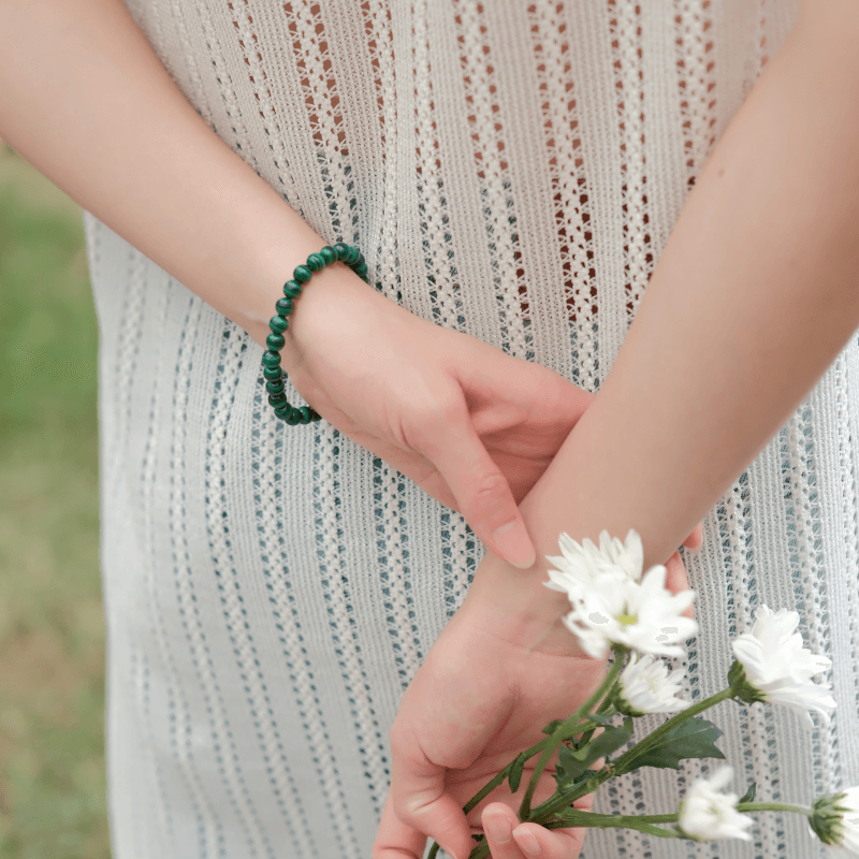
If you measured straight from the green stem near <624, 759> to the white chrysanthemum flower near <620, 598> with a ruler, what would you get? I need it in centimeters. 6.3cm
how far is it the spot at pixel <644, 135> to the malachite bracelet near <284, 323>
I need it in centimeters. 14.7cm
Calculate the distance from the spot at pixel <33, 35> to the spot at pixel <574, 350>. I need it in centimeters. 24.0cm
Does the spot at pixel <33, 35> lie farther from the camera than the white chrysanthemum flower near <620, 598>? yes
